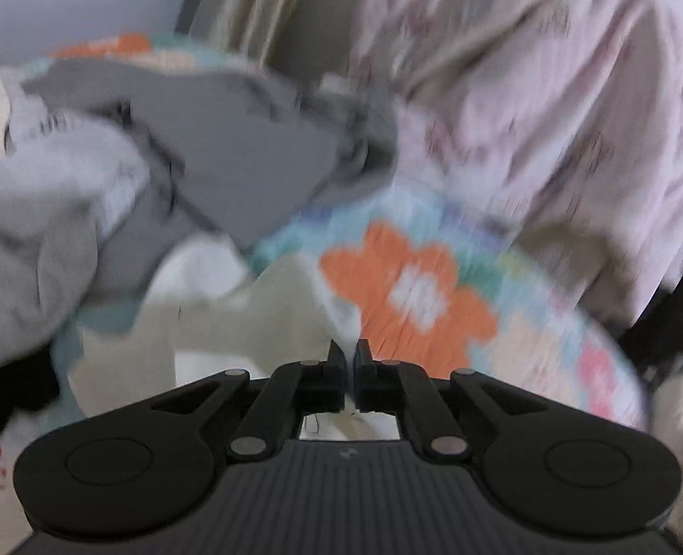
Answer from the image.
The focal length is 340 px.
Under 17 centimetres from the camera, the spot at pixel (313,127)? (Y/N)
N

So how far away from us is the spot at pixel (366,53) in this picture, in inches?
22 inches

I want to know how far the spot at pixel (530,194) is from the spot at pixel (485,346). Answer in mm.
282 millimetres

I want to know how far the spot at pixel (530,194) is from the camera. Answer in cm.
45 centimetres

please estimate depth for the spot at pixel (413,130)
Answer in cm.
40 centimetres

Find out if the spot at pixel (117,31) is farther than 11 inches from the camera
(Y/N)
Y

